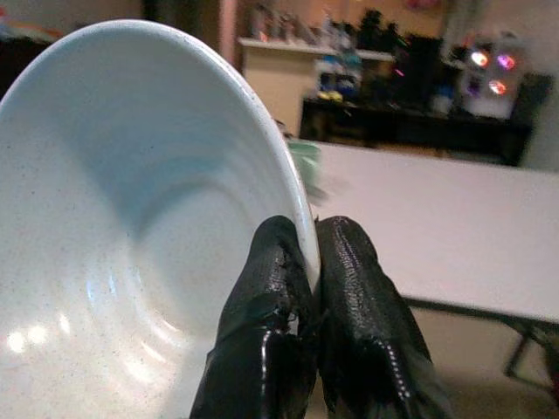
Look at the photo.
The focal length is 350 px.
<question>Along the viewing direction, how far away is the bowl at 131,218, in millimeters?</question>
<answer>149 millimeters</answer>
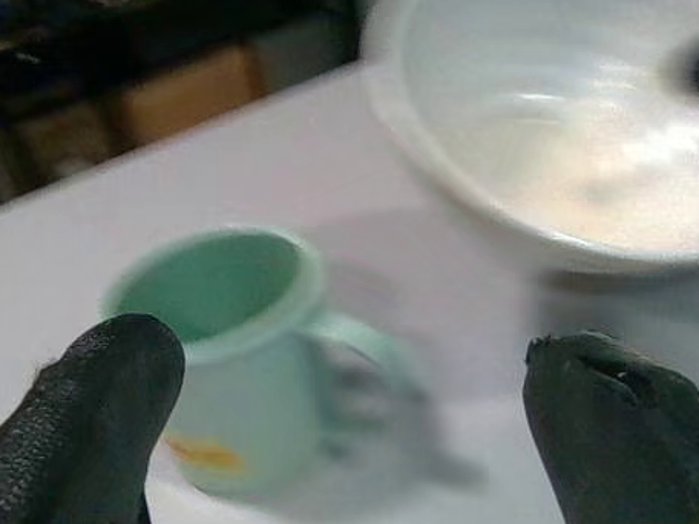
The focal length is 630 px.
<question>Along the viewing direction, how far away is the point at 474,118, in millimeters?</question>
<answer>285 millimeters</answer>
